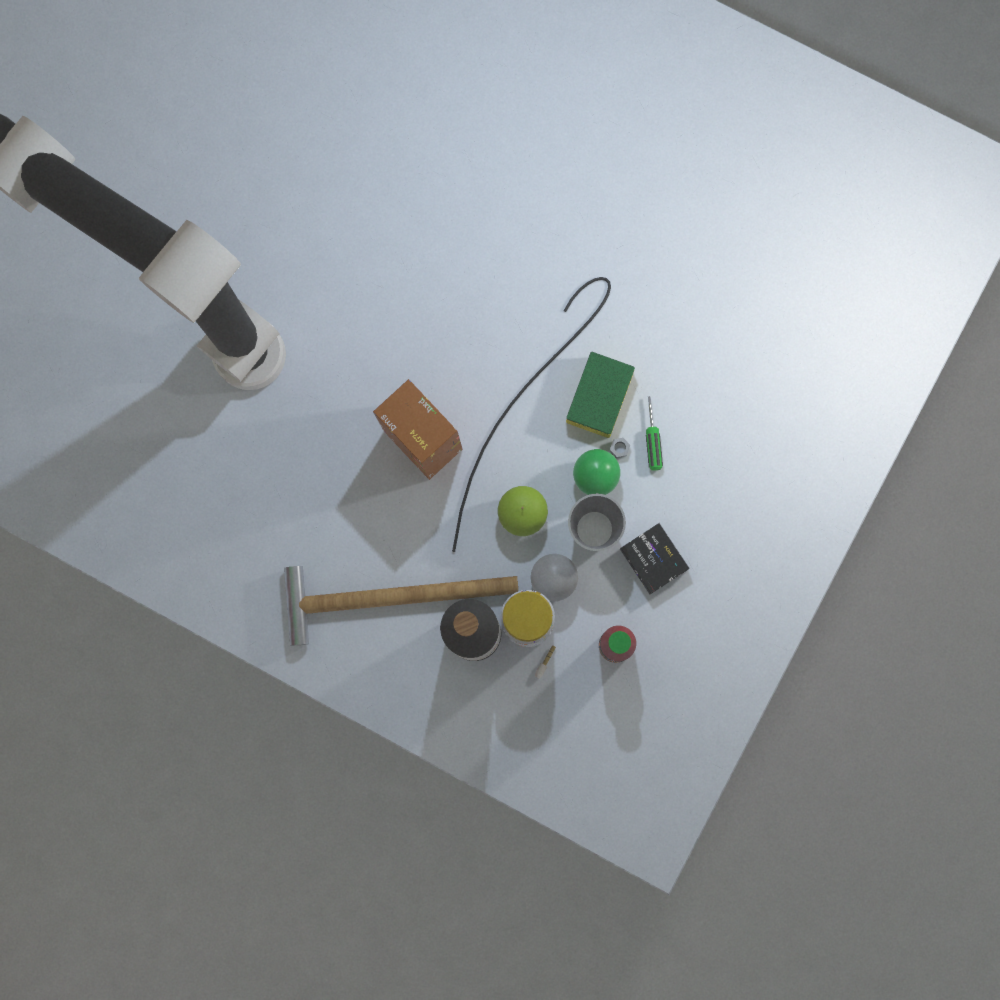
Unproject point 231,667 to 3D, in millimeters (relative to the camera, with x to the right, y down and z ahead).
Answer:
(-512, 320, 3208)

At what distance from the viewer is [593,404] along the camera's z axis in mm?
2370

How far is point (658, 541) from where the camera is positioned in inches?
92.81

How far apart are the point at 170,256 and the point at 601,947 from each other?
5.802 feet

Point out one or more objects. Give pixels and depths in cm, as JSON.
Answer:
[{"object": "screwdriver", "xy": [653, 443], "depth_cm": 238.0}, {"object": "bottle", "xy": [470, 630], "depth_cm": 207.2}]

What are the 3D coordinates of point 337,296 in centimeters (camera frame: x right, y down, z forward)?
(-23.5, -29.5, 243.6)

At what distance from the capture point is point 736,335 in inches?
95.13

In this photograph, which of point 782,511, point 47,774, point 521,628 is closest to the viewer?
point 521,628

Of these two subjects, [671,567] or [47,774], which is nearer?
[671,567]

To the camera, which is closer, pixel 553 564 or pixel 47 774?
pixel 553 564

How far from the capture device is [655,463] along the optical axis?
2.377 m

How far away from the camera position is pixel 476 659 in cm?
229.5

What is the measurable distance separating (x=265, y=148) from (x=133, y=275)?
268 millimetres

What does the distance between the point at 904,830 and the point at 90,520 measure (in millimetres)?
1642

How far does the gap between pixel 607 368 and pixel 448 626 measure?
464mm

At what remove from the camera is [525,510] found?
91.56 inches

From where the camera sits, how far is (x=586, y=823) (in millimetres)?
2336

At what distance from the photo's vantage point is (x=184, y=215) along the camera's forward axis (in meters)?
2.455
